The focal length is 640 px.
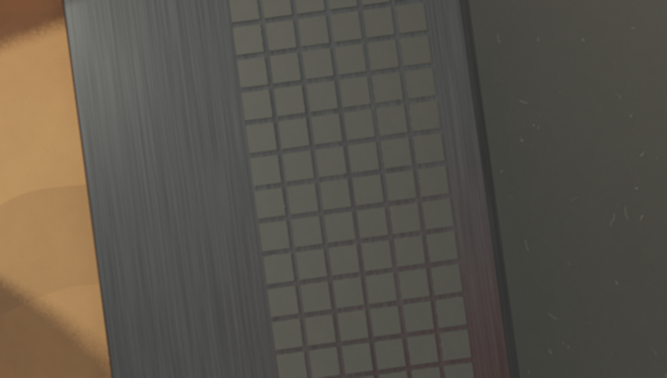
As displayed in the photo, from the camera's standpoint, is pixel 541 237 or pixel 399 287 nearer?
pixel 541 237

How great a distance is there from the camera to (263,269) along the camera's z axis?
14.59 inches

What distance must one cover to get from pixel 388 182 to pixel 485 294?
0.281 ft

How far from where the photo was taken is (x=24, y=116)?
1.257 ft

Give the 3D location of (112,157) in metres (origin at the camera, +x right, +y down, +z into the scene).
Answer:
(-0.127, -0.018, 0.371)

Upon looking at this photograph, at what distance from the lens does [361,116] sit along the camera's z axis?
14.57 inches

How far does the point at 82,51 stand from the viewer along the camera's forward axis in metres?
0.371

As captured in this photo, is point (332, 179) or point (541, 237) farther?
point (332, 179)

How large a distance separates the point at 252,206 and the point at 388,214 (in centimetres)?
7.9

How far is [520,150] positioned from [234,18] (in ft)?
0.581

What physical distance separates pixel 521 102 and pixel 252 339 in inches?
7.82

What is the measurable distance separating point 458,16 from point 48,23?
243 millimetres

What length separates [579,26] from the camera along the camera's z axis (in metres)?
0.295

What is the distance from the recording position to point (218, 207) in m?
0.371

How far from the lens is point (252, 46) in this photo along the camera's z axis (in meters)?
0.370

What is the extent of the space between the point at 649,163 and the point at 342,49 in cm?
17.7

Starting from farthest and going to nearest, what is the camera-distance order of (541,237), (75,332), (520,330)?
(75,332) > (520,330) > (541,237)

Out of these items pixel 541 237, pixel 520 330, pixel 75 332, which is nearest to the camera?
pixel 541 237

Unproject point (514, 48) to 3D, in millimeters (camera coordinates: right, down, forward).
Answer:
(94, -73, 335)

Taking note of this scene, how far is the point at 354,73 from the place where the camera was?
0.371 metres

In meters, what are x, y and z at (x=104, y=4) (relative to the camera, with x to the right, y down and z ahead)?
(-0.133, -0.107, 0.372)

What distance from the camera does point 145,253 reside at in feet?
1.216
